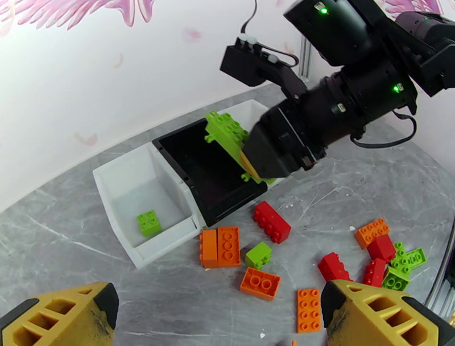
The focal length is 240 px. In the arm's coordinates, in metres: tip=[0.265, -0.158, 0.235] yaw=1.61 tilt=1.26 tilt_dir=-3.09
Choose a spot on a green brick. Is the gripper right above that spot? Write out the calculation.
Green brick: pixel (147, 220)
Where the gripper would land: (229, 343)
Offset right in the image ≈ -0.127 m
Offset up in the image ≈ 0.185 m
Image right, in the arm's axes = (cos(yaw), sin(yaw)) = (cos(1.61), sin(1.61)) = (-0.039, 0.999)
Image up, in the arm's axes = (-sin(yaw), cos(yaw)) = (-0.999, -0.039)
Move = offset right × image right + offset up × image up = -0.127 × (-0.039, 0.999) + 0.185 × (-0.999, -0.039) = (-0.180, -0.134) m
Goal = tip + move = (0.265, -0.158) + (-0.180, -0.134) = (0.085, -0.292) m
Length of the move = √((-0.180)² + (-0.134)²) = 0.224 m
Lined up (within 0.02 m)? 0.224 ≥ 0.02, so no
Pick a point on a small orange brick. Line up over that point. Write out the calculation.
Small orange brick: pixel (378, 229)
Where the gripper would land: (229, 343)
Offset right in the image ≈ 0.261 m
Offset up in the image ≈ 0.144 m
Image right, in the arm's axes = (cos(yaw), sin(yaw)) = (cos(1.61), sin(1.61)) = (-0.039, 0.999)
Image up, in the arm's axes = (-sin(yaw), cos(yaw)) = (-0.999, -0.039)
Move = offset right × image right + offset up × image up = 0.261 × (-0.039, 0.999) + 0.144 × (-0.999, -0.039) = (-0.154, 0.255) m
Goal = tip + move = (0.265, -0.158) + (-0.154, 0.255) = (0.111, 0.097) m
Length of the move = √((-0.154)² + 0.255²) = 0.298 m
Lined up already (within 0.02 m)? 0.298 ≥ 0.02, so no
